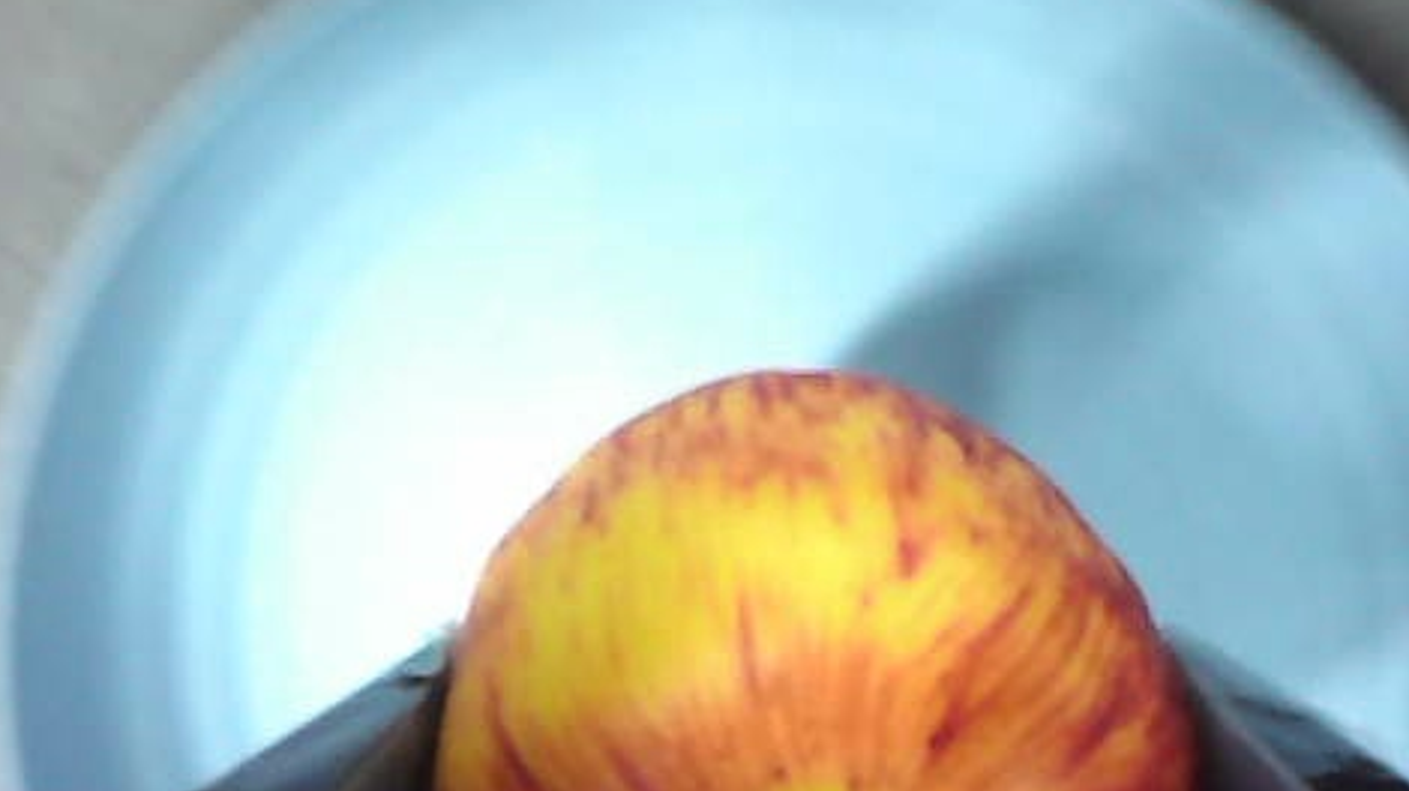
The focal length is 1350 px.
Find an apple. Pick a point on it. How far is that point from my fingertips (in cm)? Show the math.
Where the fingertips would meet: pixel (814, 670), depth ≈ 13.4 cm
Apple: pixel (813, 735), depth ≈ 9.5 cm
Forward = object depth − fingertip depth = 9.5 − 13.4 = -3.9 cm
Right of the fingertips ≈ 0.0 cm
Down from the fingertips ≈ -0.3 cm
Straight-line distance = √(forward² + right² + down²) = √((-3.9)² + 0.0² + (-0.3)²) = 3.9 cm
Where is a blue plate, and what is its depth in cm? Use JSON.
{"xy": [661, 121], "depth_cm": 18.3}
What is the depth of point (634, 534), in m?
0.100
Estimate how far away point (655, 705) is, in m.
0.095
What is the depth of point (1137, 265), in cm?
17.8
